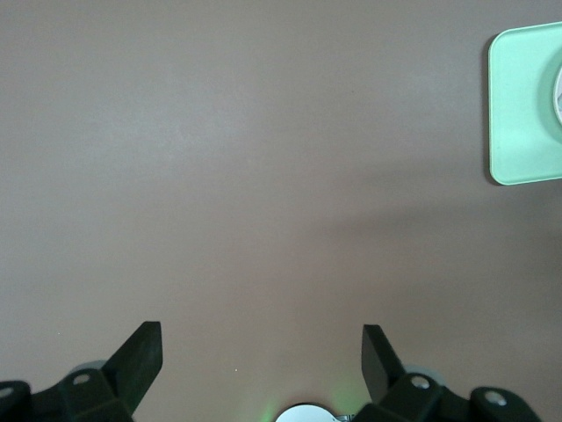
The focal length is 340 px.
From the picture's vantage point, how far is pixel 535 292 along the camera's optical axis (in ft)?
2.192

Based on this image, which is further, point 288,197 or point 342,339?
point 342,339

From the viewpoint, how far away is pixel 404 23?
578 mm

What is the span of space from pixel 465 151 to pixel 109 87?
65.3cm

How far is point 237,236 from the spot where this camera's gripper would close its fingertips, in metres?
0.493

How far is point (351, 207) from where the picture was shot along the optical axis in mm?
640

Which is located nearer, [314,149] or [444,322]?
[314,149]

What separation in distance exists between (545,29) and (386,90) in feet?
0.919

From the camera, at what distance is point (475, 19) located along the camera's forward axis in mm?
576

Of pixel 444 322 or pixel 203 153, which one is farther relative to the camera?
pixel 444 322

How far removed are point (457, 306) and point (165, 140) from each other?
64.9 cm

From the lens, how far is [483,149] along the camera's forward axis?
0.618 meters

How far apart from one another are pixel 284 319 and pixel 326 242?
0.587ft

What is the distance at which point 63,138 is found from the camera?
0.618 m

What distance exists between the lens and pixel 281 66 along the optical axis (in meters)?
0.593

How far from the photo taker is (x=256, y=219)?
0.645 metres

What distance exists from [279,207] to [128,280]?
1.092 feet

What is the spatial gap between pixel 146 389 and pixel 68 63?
25.70 inches

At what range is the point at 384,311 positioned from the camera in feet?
2.225

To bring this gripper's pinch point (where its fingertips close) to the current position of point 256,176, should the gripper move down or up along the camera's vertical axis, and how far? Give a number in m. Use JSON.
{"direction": "up", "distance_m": 0.133}

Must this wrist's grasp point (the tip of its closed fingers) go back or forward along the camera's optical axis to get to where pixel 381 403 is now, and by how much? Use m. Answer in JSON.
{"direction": "back", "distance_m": 0.070}

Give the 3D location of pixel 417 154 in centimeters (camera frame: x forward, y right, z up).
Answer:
(62.0, 24.5, 11.0)

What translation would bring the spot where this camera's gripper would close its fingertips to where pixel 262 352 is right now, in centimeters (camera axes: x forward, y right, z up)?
(53.3, -3.2, -21.9)

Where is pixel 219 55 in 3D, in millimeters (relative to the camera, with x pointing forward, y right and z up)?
(590, -111, 277)

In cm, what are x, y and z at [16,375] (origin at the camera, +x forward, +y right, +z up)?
(71.1, -56.2, -33.8)
